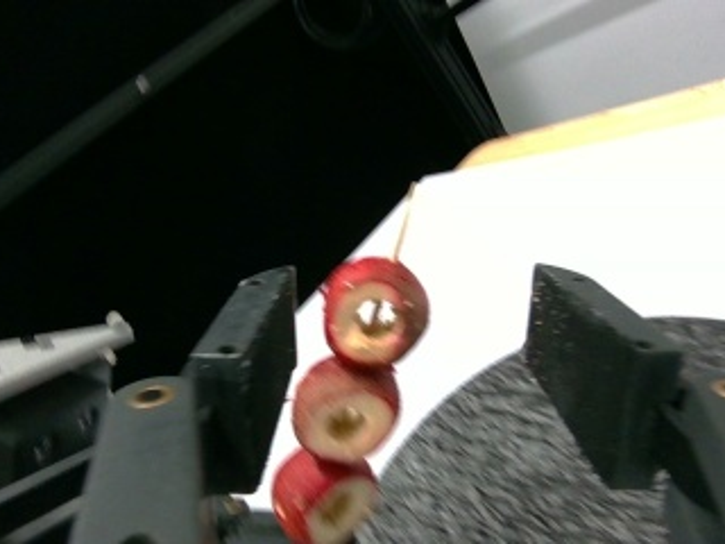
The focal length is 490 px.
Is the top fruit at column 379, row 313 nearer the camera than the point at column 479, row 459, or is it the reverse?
Between the top fruit at column 379, row 313 and the point at column 479, row 459, the one more in the foreground is the top fruit at column 379, row 313.
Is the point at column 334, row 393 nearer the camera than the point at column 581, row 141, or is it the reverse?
Between the point at column 334, row 393 and the point at column 581, row 141, the one more in the foreground is the point at column 334, row 393.
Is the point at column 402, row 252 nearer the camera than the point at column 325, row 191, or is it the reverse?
Between the point at column 402, row 252 and the point at column 325, row 191, the one more in the foreground is the point at column 402, row 252.
